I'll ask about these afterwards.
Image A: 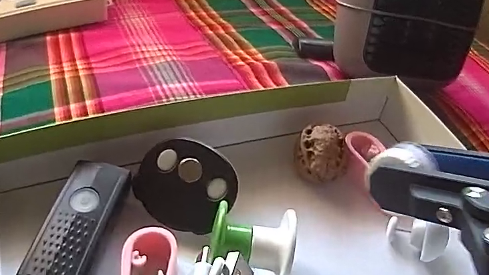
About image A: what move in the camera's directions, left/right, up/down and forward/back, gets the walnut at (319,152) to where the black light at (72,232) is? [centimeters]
left: 10.6, down: 3.4 and back: 4.2
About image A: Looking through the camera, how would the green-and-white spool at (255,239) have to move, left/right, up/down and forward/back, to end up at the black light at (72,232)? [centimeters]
left: 7.1, up: 0.2 and back: 0.1
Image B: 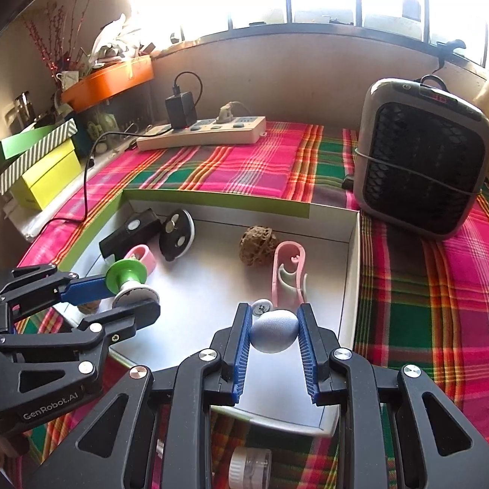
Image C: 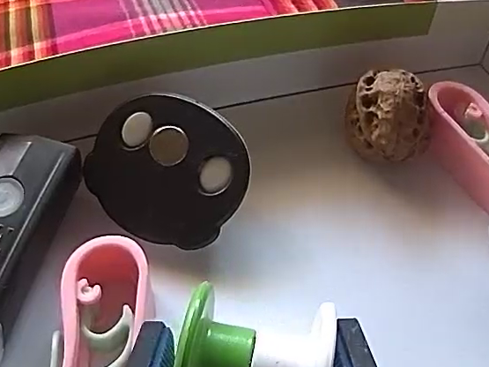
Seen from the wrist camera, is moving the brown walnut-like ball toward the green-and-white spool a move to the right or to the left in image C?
left
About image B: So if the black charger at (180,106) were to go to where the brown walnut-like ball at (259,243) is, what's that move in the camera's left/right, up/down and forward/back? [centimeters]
right: 15.1, down: 24.9 and back: 16.4
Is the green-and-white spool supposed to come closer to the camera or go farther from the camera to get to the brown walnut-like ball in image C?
farther
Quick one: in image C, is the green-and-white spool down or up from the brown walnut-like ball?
down
